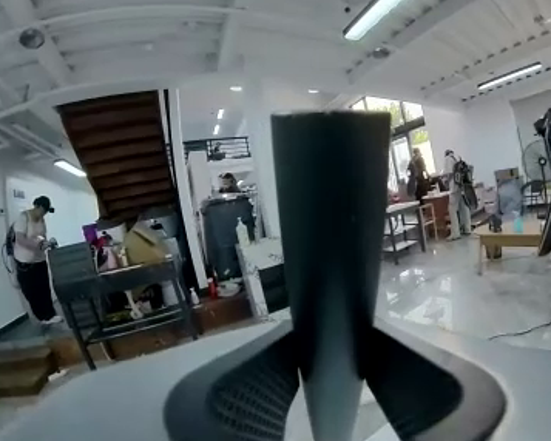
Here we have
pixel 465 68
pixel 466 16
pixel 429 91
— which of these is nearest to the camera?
pixel 466 16

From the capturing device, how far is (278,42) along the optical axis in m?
2.200

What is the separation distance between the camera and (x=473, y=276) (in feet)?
6.125

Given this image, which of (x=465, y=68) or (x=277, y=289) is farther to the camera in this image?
(x=465, y=68)

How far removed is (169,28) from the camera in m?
1.741

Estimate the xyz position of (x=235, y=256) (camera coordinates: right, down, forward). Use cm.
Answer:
(-44.9, 40.2, 261.2)

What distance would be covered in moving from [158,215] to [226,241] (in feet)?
3.949

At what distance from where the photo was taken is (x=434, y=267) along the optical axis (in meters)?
2.428

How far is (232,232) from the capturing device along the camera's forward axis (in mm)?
2620

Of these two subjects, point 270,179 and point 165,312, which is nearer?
point 165,312

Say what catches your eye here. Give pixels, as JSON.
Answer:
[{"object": "black shower head handle", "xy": [327, 267]}]

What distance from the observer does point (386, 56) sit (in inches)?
80.47

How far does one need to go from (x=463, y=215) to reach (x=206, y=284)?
412.8 centimetres

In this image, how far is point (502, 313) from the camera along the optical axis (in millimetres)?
1186

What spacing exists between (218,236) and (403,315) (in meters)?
2.014

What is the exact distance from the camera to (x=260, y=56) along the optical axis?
8.015 feet

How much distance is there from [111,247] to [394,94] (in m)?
4.549

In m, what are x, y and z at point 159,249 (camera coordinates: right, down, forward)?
(-1.120, 0.278, 2.209)
